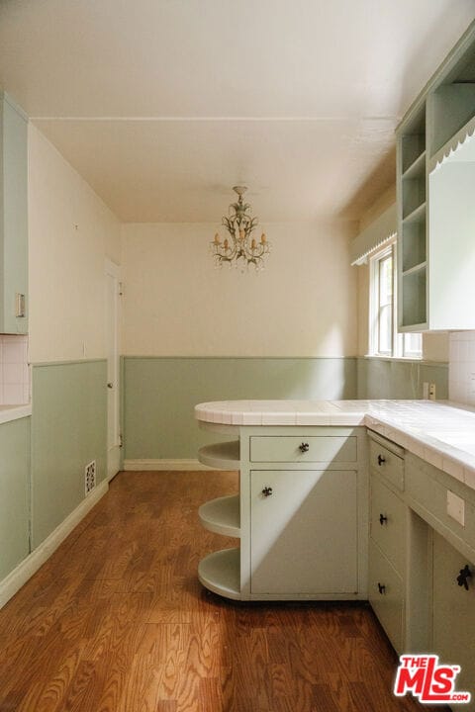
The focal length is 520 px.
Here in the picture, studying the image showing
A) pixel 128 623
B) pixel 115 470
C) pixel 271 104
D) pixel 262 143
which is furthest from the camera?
pixel 115 470

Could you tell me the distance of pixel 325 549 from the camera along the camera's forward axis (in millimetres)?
2357

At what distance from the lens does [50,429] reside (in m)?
3.19

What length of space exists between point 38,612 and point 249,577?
100cm

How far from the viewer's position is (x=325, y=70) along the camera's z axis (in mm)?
2396

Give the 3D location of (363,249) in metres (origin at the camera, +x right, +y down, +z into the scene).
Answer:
(1.12, -0.94, 4.55)

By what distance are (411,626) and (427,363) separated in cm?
178

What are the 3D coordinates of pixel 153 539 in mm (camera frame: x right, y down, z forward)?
(-543, 1192, 3346)

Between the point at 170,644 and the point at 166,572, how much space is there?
2.38ft

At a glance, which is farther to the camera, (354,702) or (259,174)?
(259,174)

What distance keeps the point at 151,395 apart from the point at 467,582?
4.18 metres

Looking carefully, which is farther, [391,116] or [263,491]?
[391,116]

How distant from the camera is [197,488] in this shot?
463cm

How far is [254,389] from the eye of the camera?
5340 millimetres

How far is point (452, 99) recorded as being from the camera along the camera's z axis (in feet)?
7.93

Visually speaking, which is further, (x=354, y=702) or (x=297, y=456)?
(x=297, y=456)

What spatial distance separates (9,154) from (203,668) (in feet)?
8.34

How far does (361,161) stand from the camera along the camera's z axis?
362 cm

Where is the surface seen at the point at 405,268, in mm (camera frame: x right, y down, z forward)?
(937, -489, 2877)

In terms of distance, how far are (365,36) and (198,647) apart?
261 cm

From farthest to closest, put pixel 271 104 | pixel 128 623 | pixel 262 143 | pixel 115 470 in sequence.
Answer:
pixel 115 470, pixel 262 143, pixel 271 104, pixel 128 623

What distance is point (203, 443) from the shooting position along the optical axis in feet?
17.4

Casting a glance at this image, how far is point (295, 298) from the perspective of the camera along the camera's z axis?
210 inches
